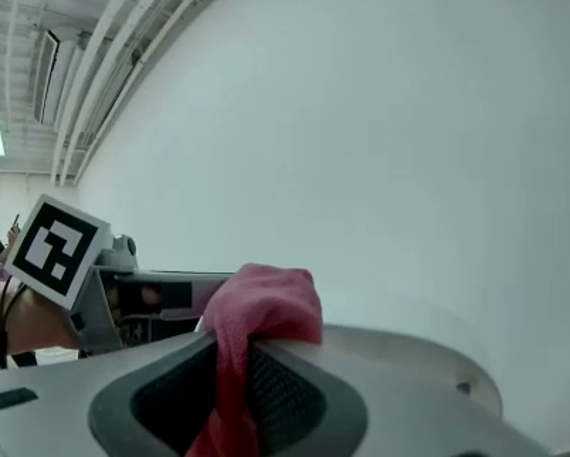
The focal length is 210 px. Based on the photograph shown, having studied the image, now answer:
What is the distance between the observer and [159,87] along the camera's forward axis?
118.5cm

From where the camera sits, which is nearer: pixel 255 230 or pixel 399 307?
pixel 399 307

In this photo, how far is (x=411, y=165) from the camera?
0.579 metres

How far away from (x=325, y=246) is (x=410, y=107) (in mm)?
492

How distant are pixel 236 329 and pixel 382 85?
772 millimetres

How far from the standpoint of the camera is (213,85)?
3.044 ft

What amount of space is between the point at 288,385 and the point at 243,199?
0.826m

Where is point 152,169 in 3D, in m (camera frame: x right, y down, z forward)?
(-0.873, -0.408, 1.223)

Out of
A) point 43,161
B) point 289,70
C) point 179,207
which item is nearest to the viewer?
point 289,70

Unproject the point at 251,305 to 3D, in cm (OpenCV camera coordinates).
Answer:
(-1.5, 3.7, 9.8)

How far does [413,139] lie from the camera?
0.572 m

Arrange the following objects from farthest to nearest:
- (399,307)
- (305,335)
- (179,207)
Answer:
(179,207), (399,307), (305,335)

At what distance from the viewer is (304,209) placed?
0.736 meters

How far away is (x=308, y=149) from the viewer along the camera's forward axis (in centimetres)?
71.9

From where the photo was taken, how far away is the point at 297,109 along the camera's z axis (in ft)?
2.390

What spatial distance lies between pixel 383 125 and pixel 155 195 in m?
1.285

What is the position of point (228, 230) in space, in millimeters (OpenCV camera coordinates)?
(-241, 9, 904)

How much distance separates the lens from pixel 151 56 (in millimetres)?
1171

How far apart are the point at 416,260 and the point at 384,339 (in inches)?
8.18

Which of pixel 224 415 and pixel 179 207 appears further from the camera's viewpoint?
pixel 179 207

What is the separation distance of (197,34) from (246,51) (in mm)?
544

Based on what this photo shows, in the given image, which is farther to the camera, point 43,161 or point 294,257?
point 43,161

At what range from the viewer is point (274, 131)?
2.550ft
